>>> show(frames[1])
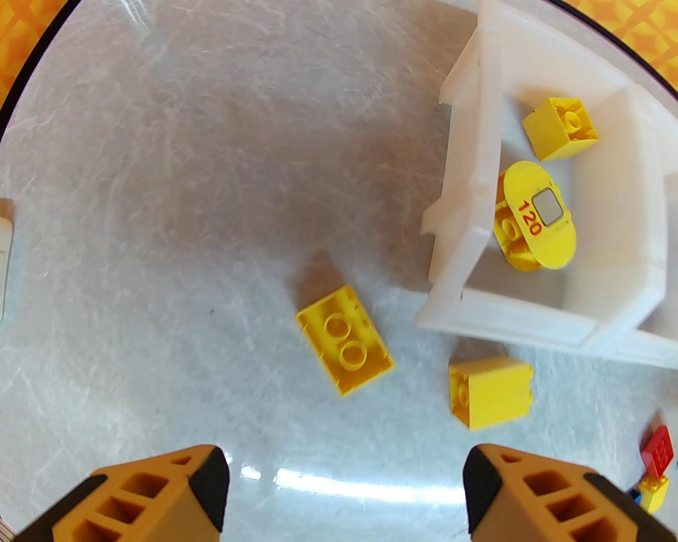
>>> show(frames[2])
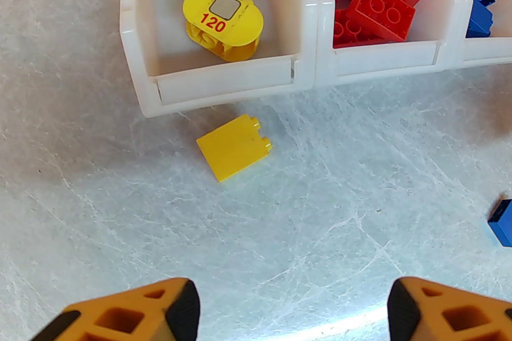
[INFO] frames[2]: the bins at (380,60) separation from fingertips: 0.19 m.
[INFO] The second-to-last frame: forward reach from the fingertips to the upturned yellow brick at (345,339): 0.08 m.
